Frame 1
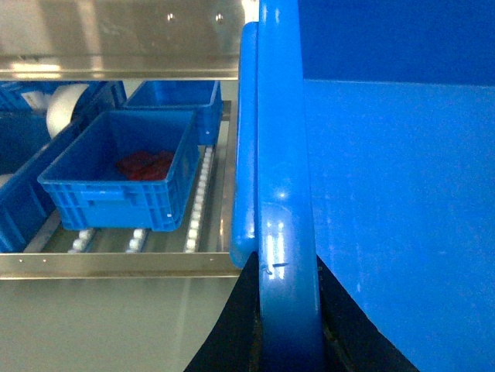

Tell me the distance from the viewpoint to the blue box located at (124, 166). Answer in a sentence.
From the lens, the blue box located at (124, 166) is about 1.005 m away.
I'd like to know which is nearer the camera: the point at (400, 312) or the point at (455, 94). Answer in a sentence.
From the camera's viewpoint, the closer of the point at (400, 312) and the point at (455, 94) is the point at (400, 312).
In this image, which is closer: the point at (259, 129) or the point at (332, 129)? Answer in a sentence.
Of the point at (259, 129) and the point at (332, 129), the shallower in depth is the point at (259, 129).
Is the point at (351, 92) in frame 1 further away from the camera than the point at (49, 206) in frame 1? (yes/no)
No.
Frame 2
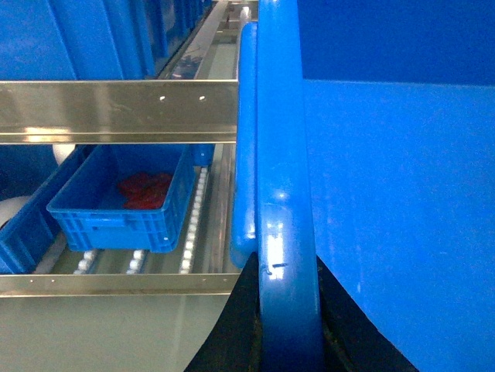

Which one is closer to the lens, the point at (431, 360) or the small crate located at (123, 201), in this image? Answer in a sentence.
Of the point at (431, 360) and the small crate located at (123, 201), the lower depth value goes to the point at (431, 360).
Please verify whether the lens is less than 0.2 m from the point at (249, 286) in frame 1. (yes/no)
Yes.
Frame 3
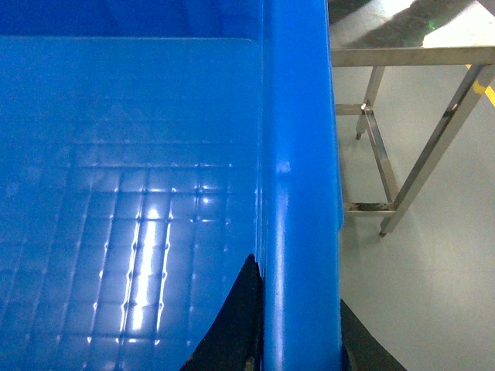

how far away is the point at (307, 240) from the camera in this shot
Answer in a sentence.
The photo places the point at (307, 240) at a depth of 0.070 m.
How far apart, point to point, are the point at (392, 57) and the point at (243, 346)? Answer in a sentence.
The real-world distance between the point at (392, 57) and the point at (243, 346) is approximately 0.729 m.
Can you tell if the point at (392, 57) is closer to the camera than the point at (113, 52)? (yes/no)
No.
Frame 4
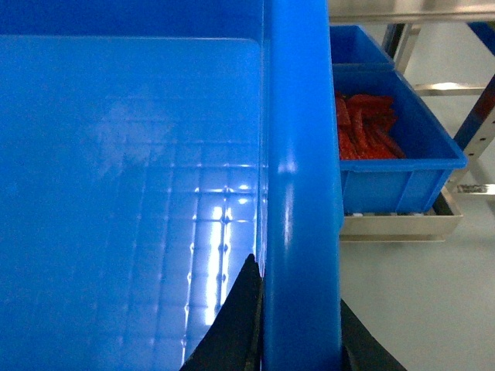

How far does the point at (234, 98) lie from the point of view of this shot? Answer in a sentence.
The distance from the camera to the point at (234, 98) is 0.266 m.
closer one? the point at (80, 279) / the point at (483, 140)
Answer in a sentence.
The point at (80, 279) and the point at (483, 140) differ in depth, and the closer of them is the point at (80, 279).
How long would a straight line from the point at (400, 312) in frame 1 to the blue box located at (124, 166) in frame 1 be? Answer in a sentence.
The point at (400, 312) in frame 1 and the blue box located at (124, 166) in frame 1 are 0.955 m apart.
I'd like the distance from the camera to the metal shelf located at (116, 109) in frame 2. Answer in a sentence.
The metal shelf located at (116, 109) in frame 2 lies at roughly 0.446 m from the camera.
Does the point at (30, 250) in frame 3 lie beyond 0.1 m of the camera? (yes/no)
Yes.
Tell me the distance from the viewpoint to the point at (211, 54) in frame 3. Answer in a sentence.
Seen from the camera, the point at (211, 54) in frame 3 lies at a depth of 0.277 m.
